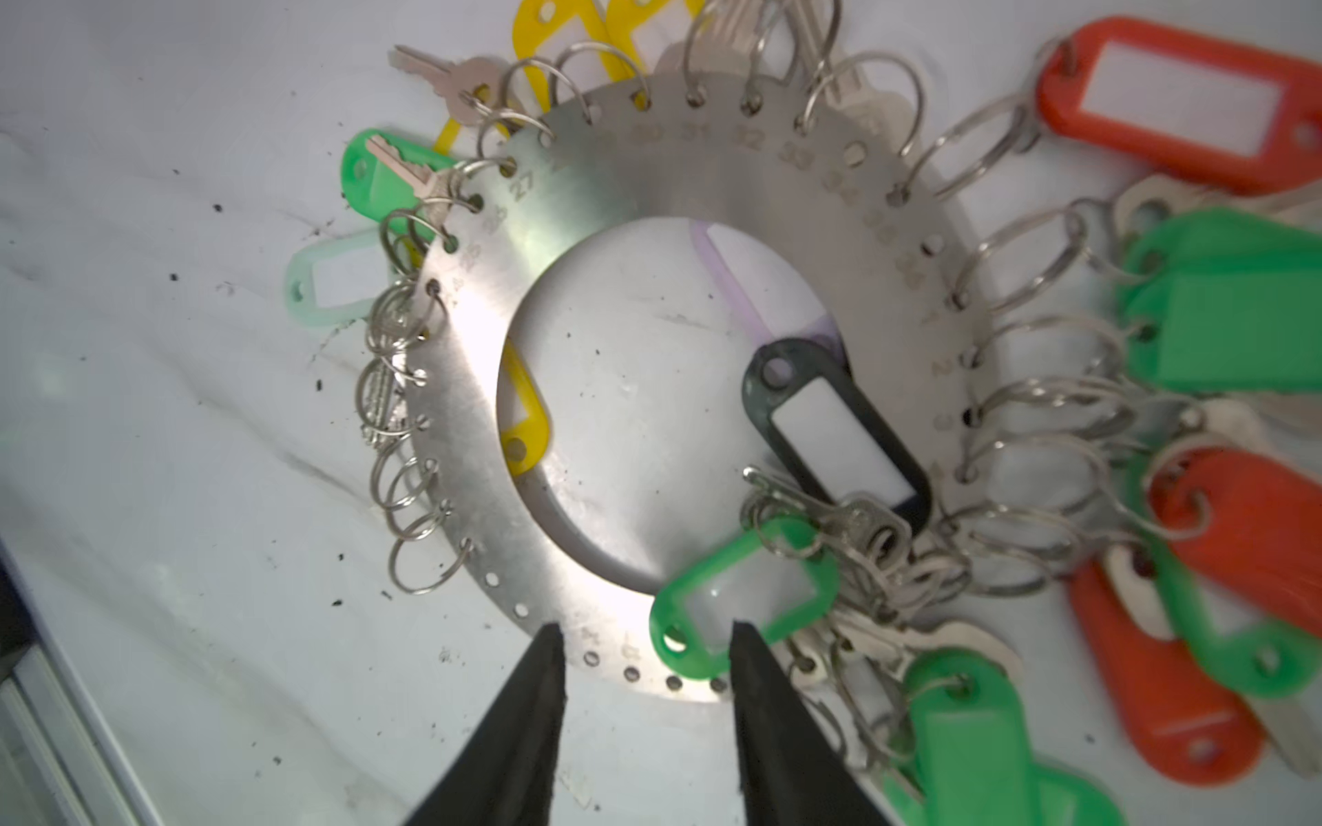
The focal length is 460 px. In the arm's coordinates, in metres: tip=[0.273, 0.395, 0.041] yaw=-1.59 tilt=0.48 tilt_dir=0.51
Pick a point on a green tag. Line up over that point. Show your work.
Green tag: pixel (754, 586)
Spot straight below the gripper: (661, 599)
Gap right in the image ≈ 0.023 m
Gap up in the image ≈ 0.005 m
Image right, in the arm's axes = (cos(yaw), sin(yaw)) = (cos(-1.59), sin(-1.59)) = (-0.019, -1.000)
Image up, in the arm's axes = (-sin(yaw), cos(yaw)) = (1.000, -0.019)
Move = gap right · image right + gap up · image up = 0.023 · (-0.019, -1.000) + 0.005 · (1.000, -0.019) = (0.005, -0.023) m
Goal = tip + move = (0.273, 0.395) + (0.005, -0.023) = (0.278, 0.372) m
Distance to move = √(0.005² + (-0.023)²) = 0.024 m
Lined up already (within 0.02 m)? 0.024 ≥ 0.02, so no
